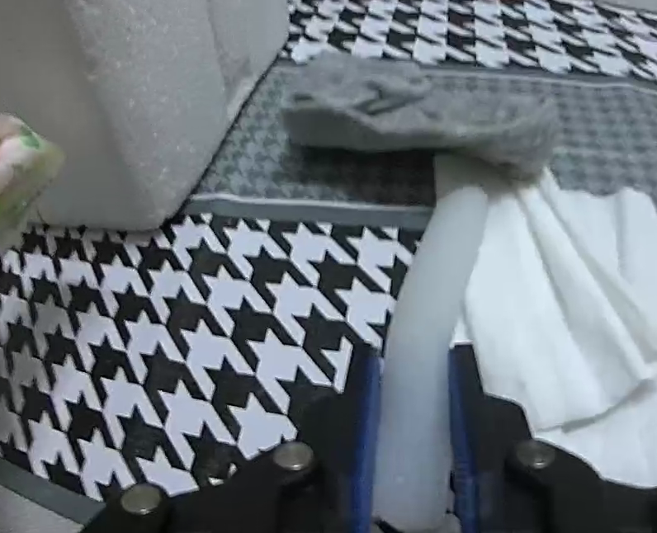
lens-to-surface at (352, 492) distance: 7.7 centimeters.
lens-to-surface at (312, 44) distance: 28.4 centimeters.
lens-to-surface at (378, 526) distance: 11.9 centimeters.
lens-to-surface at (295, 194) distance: 20.1 centimeters.
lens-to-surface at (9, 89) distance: 14.7 centimeters.
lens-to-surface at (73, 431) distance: 14.6 centimeters.
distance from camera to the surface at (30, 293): 18.7 centimeters.
